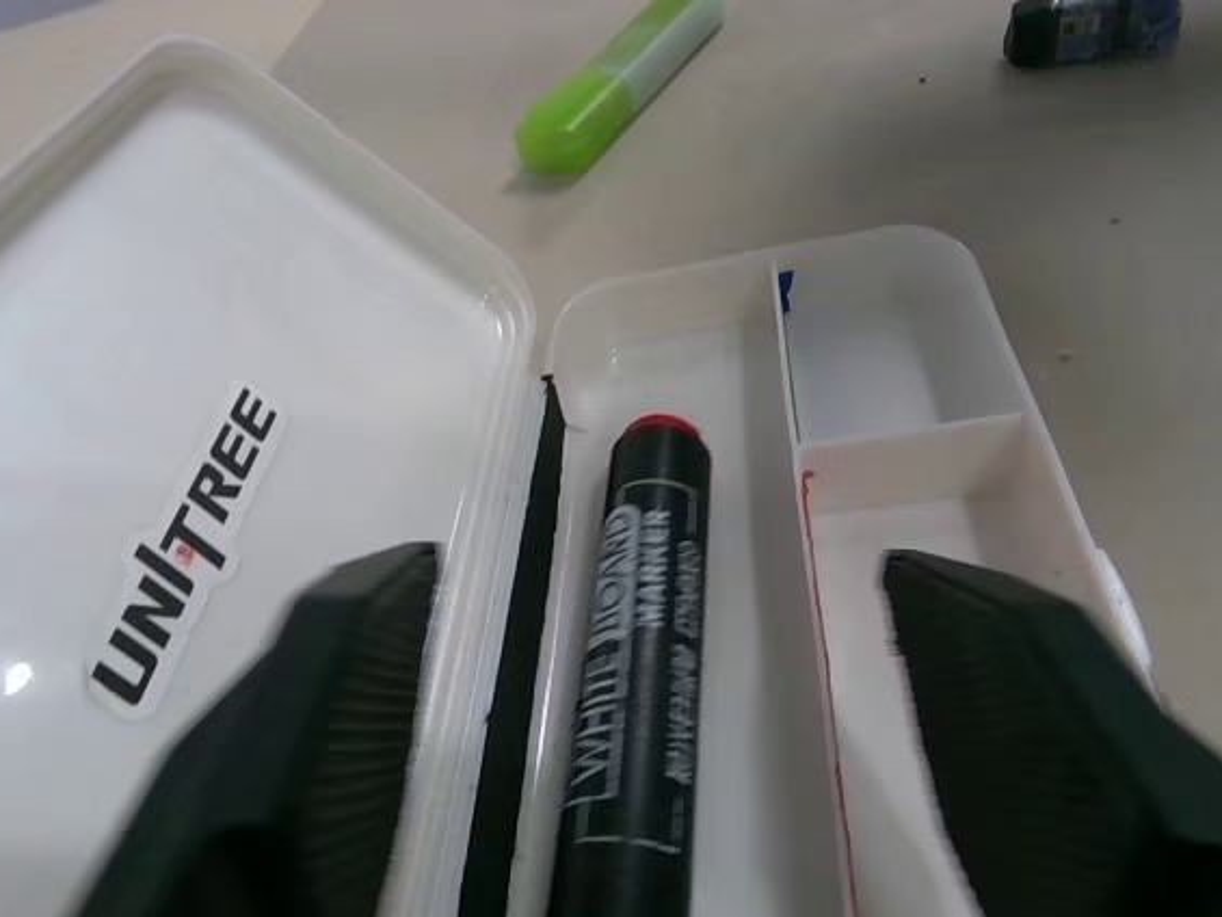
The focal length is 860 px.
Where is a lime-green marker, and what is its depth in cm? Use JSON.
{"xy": [574, 124], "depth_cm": 25.4}
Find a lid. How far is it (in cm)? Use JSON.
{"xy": [213, 351], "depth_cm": 13.1}
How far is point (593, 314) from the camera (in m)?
0.192
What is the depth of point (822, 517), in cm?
14.8
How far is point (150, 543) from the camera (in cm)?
11.0
